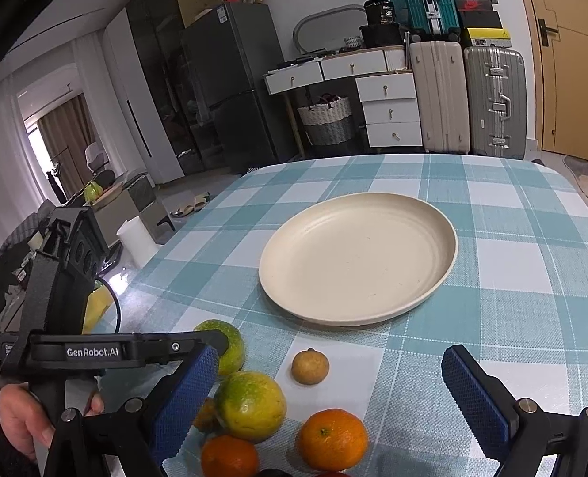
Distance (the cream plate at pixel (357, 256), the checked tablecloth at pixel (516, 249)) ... 0.173 m
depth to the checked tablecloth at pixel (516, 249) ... 0.211 m
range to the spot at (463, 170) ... 0.374 m
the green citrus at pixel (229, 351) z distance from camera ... 0.187 m
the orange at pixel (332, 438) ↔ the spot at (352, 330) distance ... 0.102 m
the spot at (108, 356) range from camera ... 0.112 m
